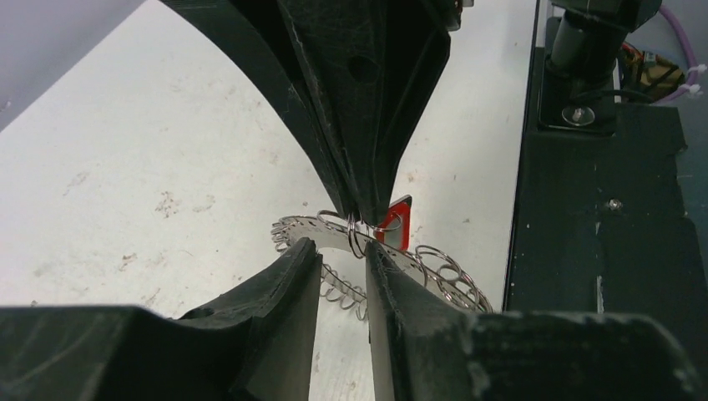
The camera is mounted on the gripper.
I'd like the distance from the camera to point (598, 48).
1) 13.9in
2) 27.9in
1)
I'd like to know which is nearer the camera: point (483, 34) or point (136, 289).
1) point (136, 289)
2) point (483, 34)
1)
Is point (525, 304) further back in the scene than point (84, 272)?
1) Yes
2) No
2)
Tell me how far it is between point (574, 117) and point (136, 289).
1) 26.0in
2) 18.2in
2)
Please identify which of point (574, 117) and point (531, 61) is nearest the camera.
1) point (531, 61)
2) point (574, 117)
2)
